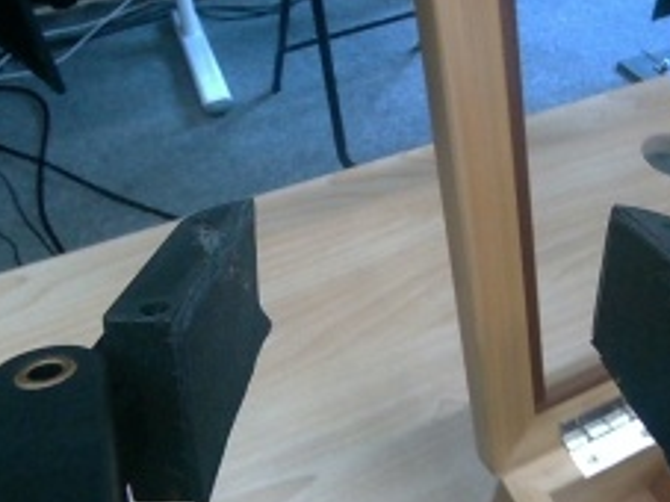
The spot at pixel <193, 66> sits 157 cm from the camera.
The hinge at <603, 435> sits 23 cm from the camera.
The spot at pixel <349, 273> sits 38 cm from the camera.
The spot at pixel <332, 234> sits 40 cm from the camera.
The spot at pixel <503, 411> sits 21 cm from the camera.
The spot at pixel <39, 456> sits 6 cm from the camera.
